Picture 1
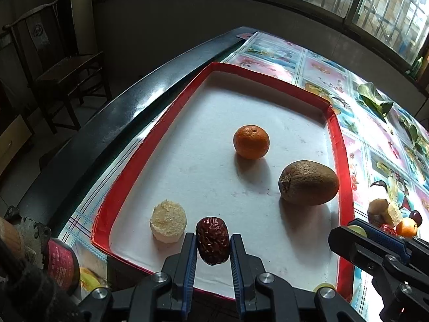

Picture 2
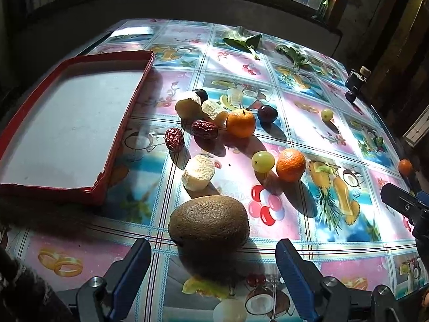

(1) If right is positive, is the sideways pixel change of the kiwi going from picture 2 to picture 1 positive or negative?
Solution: positive
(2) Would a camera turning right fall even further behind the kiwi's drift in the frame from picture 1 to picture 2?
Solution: yes
